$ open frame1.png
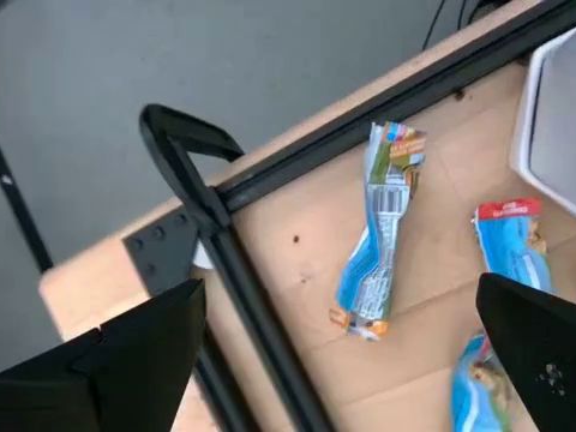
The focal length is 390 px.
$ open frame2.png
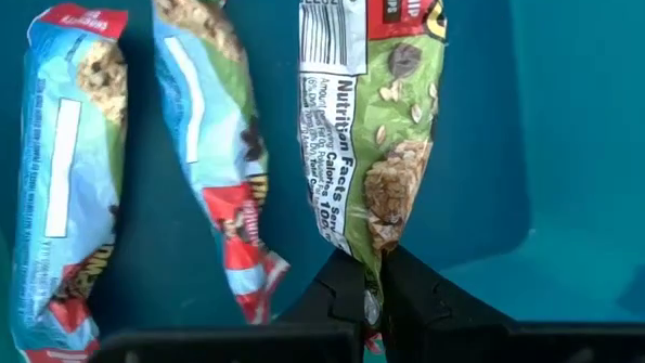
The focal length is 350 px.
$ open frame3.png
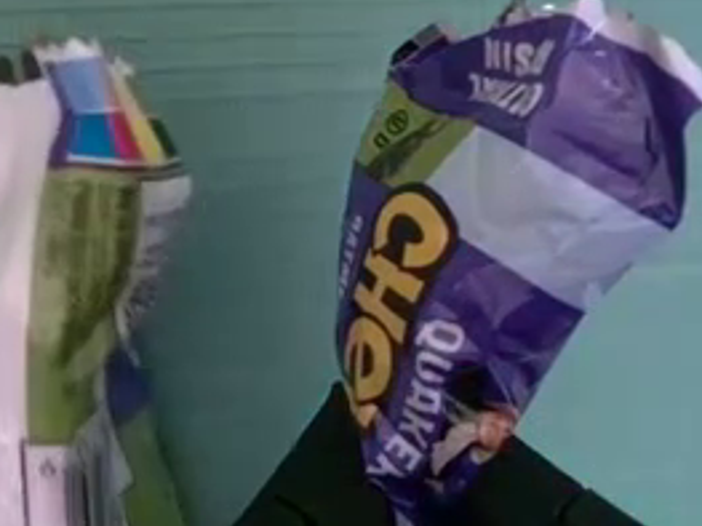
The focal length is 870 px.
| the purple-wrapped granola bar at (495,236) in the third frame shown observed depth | 2.7 inches |
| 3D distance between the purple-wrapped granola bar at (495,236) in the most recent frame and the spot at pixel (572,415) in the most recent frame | 3.3 inches |
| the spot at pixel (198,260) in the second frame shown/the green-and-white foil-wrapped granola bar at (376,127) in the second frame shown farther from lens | The spot at pixel (198,260) in the second frame shown |
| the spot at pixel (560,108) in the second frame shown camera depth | 5.7 inches |
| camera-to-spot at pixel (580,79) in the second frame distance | 5.3 inches |
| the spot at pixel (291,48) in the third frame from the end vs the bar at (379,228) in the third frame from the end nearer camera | The bar at (379,228) in the third frame from the end |
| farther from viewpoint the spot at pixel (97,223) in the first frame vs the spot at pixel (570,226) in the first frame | The spot at pixel (97,223) in the first frame |
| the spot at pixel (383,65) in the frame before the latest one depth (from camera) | 2.9 inches |
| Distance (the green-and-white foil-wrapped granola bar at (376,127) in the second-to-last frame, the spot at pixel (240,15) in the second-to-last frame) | 3.7 inches |
